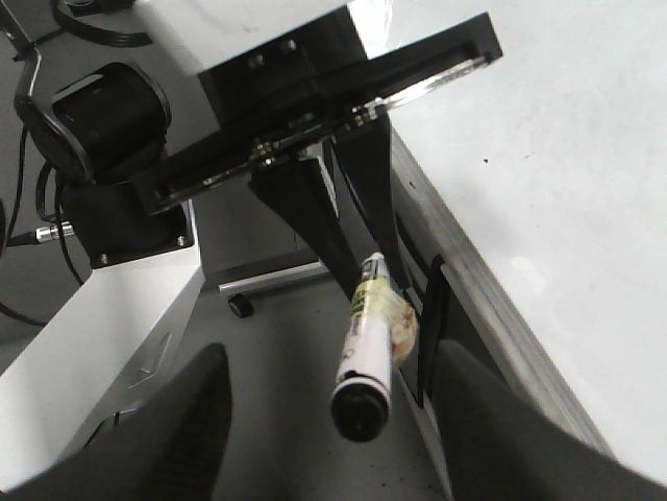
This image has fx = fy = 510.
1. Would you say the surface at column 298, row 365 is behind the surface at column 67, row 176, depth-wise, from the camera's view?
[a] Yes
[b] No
a
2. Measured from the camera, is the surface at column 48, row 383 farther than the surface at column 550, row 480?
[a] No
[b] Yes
b
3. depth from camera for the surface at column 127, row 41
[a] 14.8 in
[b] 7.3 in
a
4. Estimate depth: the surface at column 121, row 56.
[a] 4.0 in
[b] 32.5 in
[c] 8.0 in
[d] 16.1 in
d
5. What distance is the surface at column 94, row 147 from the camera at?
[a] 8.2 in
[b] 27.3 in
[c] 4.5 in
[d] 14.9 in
d
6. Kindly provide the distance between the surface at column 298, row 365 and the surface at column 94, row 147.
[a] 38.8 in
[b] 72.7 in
a
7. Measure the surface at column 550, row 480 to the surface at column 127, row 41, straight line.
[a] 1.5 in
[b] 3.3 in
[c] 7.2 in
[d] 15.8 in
d
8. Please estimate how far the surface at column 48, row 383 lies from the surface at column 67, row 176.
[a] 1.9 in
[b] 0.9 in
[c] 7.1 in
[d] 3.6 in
c
